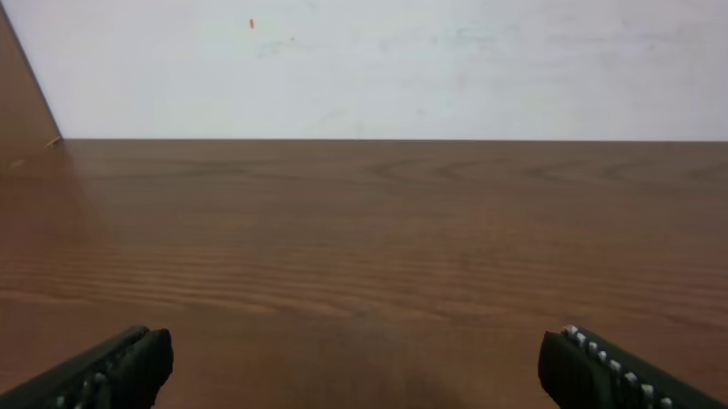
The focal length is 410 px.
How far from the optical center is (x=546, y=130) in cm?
59.1

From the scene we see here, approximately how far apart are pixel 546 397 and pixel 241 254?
0.913ft

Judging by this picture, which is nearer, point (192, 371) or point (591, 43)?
point (192, 371)

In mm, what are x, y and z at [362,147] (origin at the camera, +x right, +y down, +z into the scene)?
(-3, -82, 595)

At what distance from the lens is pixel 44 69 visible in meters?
0.599

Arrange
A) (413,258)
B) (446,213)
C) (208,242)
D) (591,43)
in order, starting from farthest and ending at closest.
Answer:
(591,43) → (446,213) → (208,242) → (413,258)

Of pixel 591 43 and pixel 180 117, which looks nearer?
pixel 591 43

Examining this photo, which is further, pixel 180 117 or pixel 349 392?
pixel 180 117

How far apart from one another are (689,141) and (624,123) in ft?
0.331

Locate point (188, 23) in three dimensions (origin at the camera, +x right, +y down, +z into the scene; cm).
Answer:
(-23.9, -24.6, 54.9)

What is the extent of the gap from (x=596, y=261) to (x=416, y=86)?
1.067 feet

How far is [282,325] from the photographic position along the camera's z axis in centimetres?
31.5

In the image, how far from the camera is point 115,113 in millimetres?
628

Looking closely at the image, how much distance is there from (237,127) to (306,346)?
42.2 cm

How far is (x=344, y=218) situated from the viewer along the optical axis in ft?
1.446

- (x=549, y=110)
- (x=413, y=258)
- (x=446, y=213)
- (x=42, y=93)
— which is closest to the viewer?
(x=413, y=258)

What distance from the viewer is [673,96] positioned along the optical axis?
55.4cm

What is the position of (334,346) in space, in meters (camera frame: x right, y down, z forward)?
(-0.022, 0.104, 0.298)

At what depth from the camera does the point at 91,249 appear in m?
0.403

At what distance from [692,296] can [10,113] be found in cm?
83.2

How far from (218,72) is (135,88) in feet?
0.448

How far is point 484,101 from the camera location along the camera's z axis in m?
0.575

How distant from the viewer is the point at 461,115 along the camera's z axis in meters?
0.588
